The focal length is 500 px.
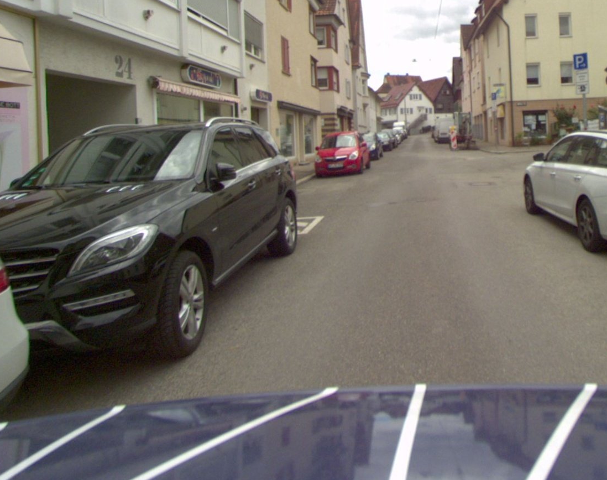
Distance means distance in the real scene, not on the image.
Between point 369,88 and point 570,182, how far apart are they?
4861 cm

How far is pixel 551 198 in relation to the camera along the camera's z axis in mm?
6578

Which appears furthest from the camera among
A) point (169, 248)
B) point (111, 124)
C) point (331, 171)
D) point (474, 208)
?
point (331, 171)

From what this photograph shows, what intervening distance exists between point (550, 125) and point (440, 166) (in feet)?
43.1

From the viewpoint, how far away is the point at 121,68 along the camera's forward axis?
10368mm

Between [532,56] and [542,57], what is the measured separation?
63cm

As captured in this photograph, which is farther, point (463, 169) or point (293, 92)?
point (293, 92)

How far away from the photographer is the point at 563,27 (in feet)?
86.8

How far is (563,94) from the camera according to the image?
27035 millimetres

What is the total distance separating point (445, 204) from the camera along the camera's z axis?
1062 cm

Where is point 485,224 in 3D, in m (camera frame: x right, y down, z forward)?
(3.19, -0.20, 8.42)

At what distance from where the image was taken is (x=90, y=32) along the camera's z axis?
890 cm

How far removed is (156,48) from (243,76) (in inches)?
192

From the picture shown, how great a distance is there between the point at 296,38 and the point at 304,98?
3090 millimetres

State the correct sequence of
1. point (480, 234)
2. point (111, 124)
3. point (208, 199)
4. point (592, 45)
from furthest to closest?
point (592, 45), point (111, 124), point (480, 234), point (208, 199)

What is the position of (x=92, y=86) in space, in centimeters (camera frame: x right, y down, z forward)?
(-364, -279, 980)

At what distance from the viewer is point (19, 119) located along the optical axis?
805cm

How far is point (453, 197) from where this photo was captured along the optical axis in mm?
11508

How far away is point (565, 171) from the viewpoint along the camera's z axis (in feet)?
20.6

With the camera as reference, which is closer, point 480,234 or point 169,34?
point 480,234

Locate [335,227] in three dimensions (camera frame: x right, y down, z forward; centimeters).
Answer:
(64, -21, 908)

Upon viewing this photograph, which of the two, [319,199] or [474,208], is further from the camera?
[319,199]

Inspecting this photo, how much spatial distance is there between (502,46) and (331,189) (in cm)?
2020
